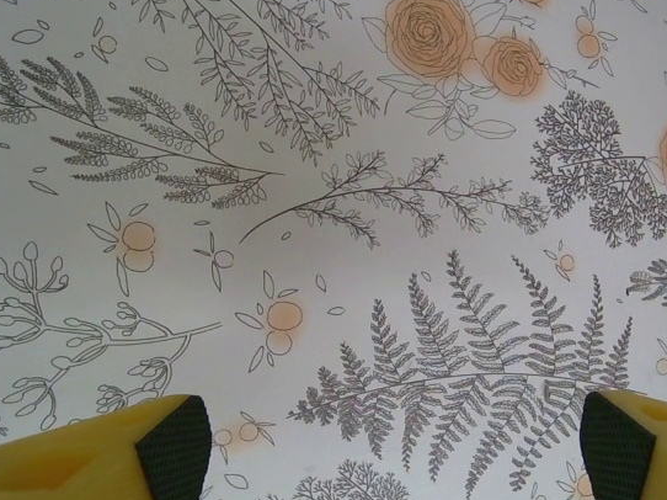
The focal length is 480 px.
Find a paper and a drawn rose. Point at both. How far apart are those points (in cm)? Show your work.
Paper: pixel (388, 200), depth ≈ 19.3 cm
Drawn rose: pixel (428, 27), depth ≈ 20.1 cm
Gap in the image plane ≈ 7.5 cm
Depth gap = 20.1 − 19.3 = 0.8 cm
Total distance = √(gap in the image plane² + depth gap²) = √(7.5² + 0.8²) = 7.5 cm
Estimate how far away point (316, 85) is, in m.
0.186
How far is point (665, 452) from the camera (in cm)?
6.7
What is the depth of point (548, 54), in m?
0.217
